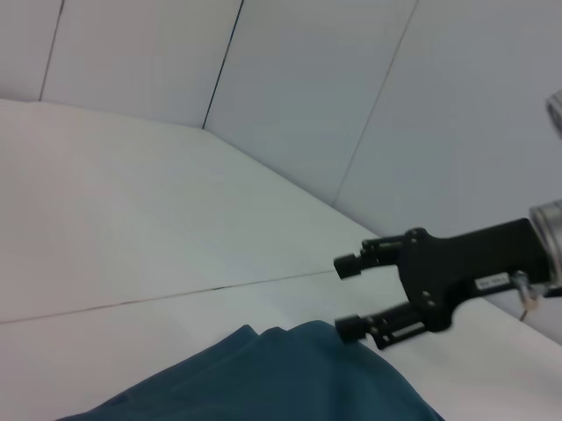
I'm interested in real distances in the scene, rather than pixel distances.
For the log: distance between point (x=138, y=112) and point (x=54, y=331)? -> 78.0 cm.
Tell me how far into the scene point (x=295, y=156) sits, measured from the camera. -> 110.8 cm.
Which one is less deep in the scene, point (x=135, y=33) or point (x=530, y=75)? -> Point (x=530, y=75).
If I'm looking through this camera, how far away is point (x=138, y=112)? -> 111.5 cm.
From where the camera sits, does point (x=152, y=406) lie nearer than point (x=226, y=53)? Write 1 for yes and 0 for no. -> 1
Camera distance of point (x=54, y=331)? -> 40.5 cm.
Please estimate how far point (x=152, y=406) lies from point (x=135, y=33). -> 83.7 cm.
